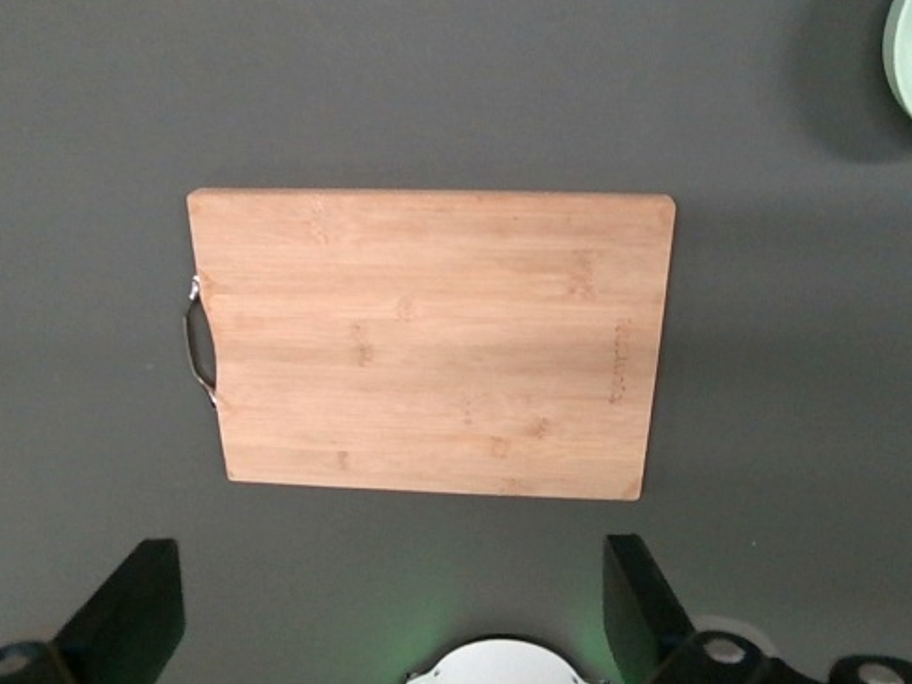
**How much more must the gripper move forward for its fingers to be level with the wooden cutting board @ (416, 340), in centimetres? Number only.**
36.2

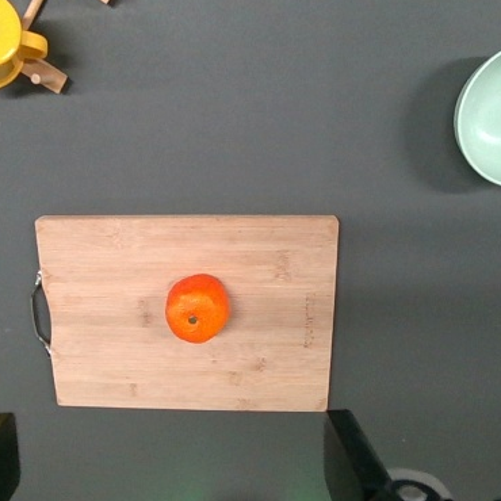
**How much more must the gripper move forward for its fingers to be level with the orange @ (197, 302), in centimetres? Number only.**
37.1

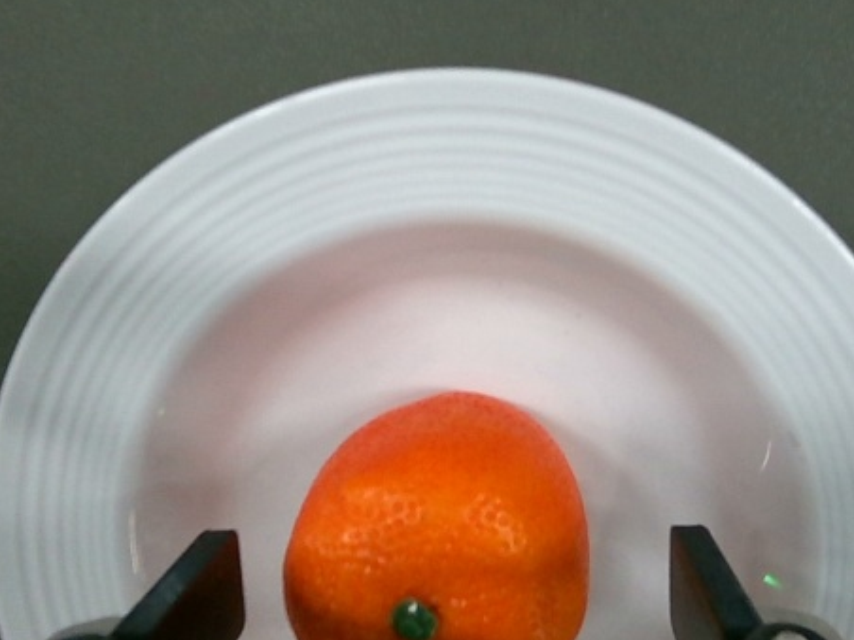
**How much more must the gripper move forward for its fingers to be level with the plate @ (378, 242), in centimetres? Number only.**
0.8

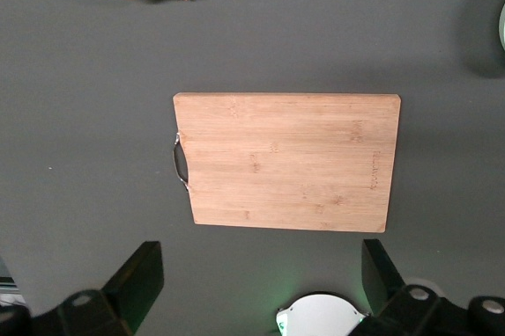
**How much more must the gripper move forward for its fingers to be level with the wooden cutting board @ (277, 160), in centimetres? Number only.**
37.1

